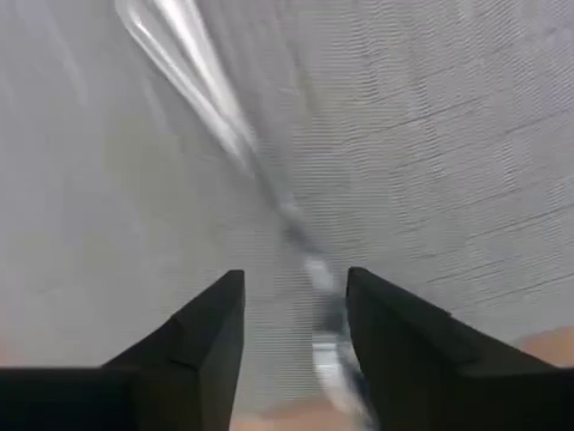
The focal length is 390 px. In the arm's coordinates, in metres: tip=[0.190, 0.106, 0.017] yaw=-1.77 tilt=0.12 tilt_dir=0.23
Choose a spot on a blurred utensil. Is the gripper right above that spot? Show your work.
Blurred utensil: at (232, 133)
Going straight down, the gripper lands at: (290, 251)
Gap right in the image ~ -0.019 m
Gap up in the image ~ 0.040 m
Image right, in the arm's axes = (cos(yaw), sin(yaw)) = (cos(-1.77), sin(-1.77)) = (-0.198, -0.980)
Image up, in the arm's axes = (-sin(yaw), cos(yaw)) = (0.980, -0.198)
Move = gap right * image right + gap up * image up = -0.019 * (-0.198, -0.980) + 0.040 * (0.980, -0.198) = (0.043, 0.011) m
Target = tip + move = (0.190, 0.106) + (0.043, 0.011) = (0.233, 0.117) m
Length of the move = sqrt(0.043**2 + 0.011**2) = 0.044 m
Lined up (within 0.02 m)? 0.044 >= 0.02, so no
